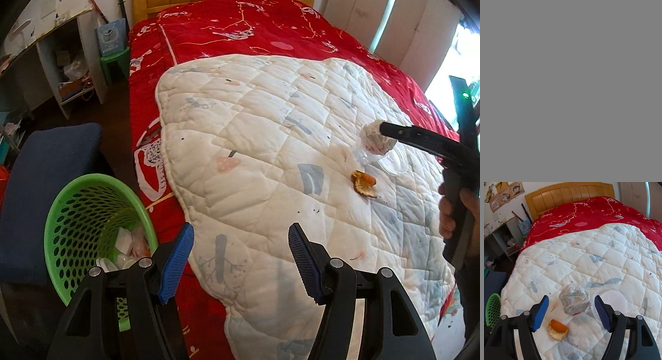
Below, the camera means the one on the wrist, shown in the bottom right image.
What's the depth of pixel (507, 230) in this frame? around 1.111m
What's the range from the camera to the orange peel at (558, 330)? around 0.137m
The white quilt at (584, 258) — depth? around 0.271m
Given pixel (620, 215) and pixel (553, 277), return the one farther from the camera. pixel (620, 215)
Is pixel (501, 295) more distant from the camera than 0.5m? no
